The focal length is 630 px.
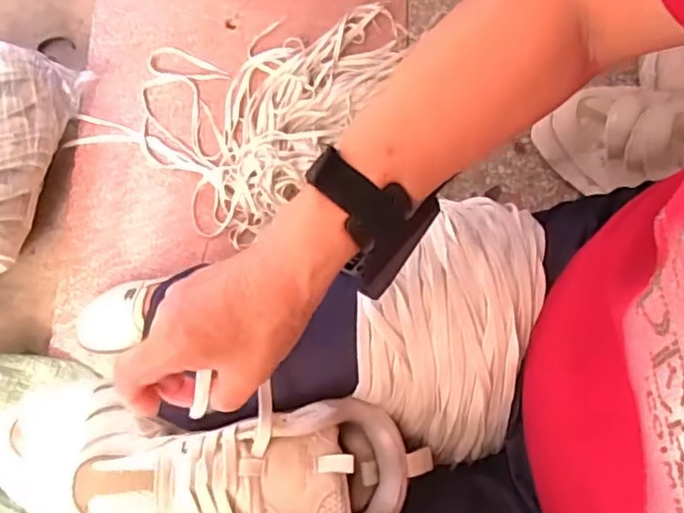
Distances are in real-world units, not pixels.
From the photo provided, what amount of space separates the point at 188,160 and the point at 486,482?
0.662 metres

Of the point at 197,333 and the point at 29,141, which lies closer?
the point at 197,333

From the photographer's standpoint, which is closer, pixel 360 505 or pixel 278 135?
pixel 360 505

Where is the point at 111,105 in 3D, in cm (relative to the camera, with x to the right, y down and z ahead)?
(-35.2, -23.1, 96.1)

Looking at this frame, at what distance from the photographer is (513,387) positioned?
41.4cm

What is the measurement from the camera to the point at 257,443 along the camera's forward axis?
0.393m

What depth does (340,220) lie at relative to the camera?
12.38 inches

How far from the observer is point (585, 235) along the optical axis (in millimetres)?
423

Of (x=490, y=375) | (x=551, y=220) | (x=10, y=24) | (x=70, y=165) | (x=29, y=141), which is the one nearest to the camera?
(x=490, y=375)

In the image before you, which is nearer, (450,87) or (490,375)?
(450,87)

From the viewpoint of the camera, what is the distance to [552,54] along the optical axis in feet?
0.970

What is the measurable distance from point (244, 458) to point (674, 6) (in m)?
0.327

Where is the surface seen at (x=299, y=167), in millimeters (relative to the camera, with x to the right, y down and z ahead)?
(-58, -122, 862)

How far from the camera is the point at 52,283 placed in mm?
896

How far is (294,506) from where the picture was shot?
37.8 centimetres

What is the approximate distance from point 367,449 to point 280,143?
1.847 ft

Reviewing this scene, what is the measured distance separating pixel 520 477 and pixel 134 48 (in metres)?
0.860

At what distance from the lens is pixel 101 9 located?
1009 mm

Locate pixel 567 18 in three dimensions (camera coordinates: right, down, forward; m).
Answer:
(0.102, -0.107, 0.283)

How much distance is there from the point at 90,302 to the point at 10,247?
124 millimetres

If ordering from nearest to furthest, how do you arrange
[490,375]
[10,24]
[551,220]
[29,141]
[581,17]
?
1. [581,17]
2. [490,375]
3. [551,220]
4. [29,141]
5. [10,24]

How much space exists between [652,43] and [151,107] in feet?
2.649

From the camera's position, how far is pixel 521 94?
310mm
